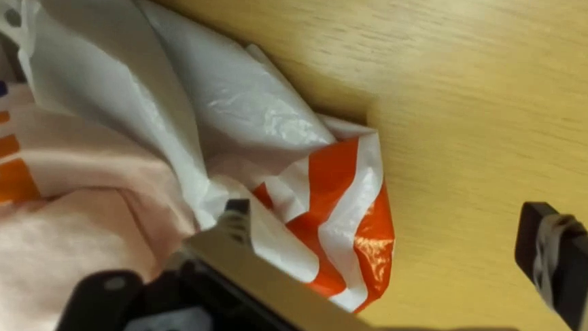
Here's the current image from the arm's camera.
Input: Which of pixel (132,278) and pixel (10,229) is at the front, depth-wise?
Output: Pixel (132,278).
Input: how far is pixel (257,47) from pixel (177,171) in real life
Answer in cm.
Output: My estimate is 7cm.
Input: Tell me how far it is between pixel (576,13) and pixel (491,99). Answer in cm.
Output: 5cm or so.
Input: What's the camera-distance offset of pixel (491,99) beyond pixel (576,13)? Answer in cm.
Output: Close to 4cm.
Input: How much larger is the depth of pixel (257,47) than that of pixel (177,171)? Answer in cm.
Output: It's 4cm deeper.
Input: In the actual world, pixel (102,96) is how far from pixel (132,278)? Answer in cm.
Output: My estimate is 10cm.
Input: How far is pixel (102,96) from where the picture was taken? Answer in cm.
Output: It's 18cm away.
